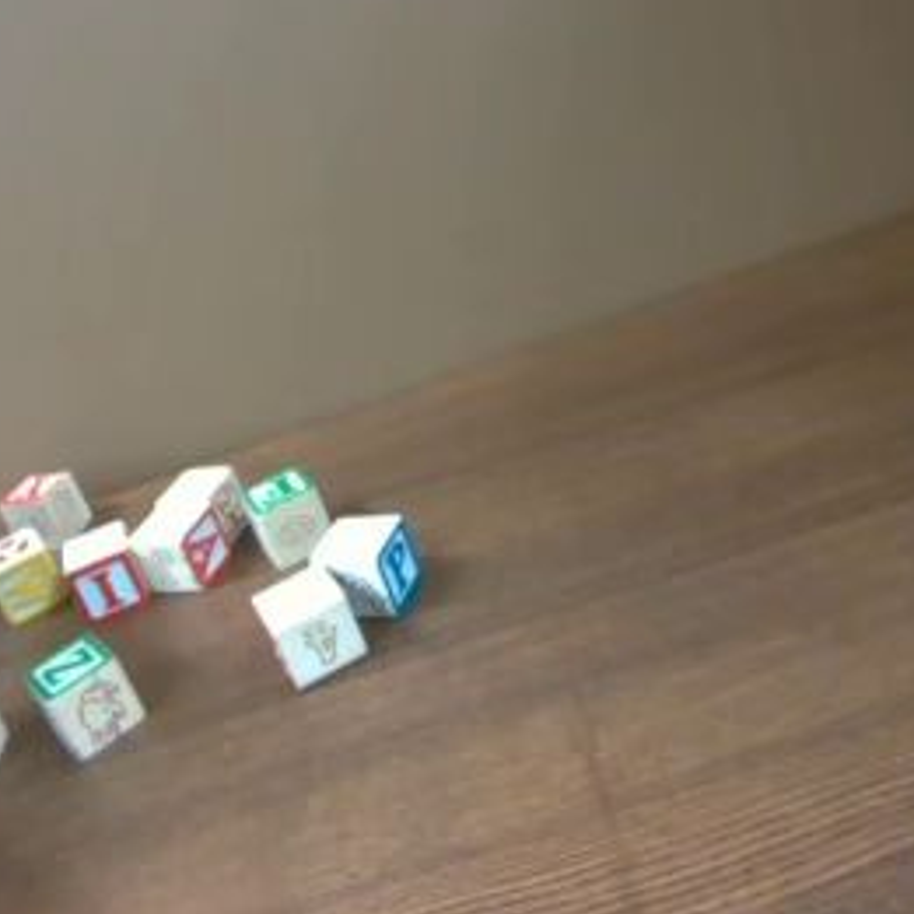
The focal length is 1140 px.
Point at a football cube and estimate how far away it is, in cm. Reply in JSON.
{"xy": [302, 607], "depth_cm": 42.8}
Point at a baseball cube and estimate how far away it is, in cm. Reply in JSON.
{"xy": [78, 684], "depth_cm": 42.8}
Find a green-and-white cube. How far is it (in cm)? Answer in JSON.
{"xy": [288, 513], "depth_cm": 50.4}
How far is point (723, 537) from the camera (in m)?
0.439
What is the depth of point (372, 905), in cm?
33.1
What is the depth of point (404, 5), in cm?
57.5
